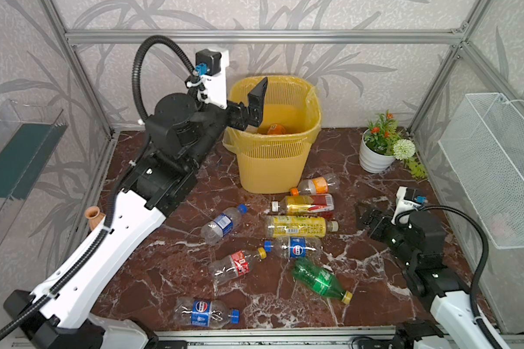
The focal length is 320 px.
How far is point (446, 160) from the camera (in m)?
0.891
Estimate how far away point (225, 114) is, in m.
0.526
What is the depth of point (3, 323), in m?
0.745
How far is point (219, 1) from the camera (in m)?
0.904
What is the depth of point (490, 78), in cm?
84.8
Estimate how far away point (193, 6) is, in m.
0.914
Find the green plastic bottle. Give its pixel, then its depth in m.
(322, 280), 0.811 m
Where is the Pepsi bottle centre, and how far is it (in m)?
(289, 247), 0.873 m
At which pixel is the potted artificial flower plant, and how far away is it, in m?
(384, 141), 1.000 m
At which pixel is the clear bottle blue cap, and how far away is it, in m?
(221, 225), 0.916 m
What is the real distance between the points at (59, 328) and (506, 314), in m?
1.041
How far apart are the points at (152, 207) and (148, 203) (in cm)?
0.8
